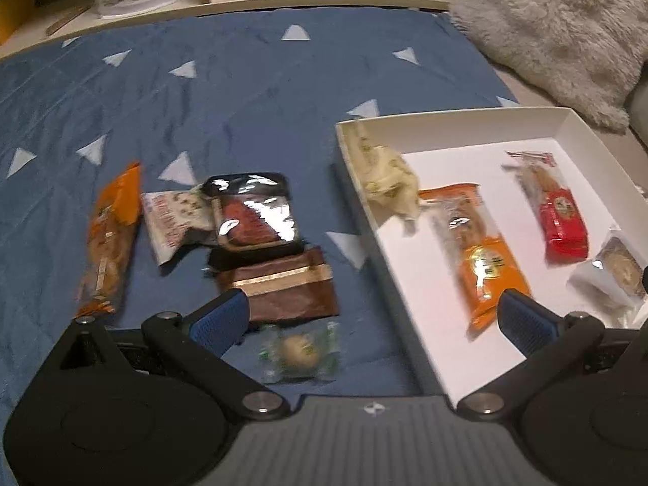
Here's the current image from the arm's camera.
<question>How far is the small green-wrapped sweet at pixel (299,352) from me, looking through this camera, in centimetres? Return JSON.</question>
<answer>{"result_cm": 23.6}</answer>
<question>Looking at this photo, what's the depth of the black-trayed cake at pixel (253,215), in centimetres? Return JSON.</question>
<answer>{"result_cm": 28.4}</answer>
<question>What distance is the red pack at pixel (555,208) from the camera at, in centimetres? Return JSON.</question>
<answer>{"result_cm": 34.1}</answer>
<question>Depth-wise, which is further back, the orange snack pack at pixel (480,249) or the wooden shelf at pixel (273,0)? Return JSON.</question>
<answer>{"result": "wooden shelf"}</answer>
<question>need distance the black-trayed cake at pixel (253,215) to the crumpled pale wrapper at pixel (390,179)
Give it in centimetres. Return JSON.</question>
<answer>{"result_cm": 11.2}</answer>
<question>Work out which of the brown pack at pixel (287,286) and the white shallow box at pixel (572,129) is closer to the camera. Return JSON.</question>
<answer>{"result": "brown pack"}</answer>
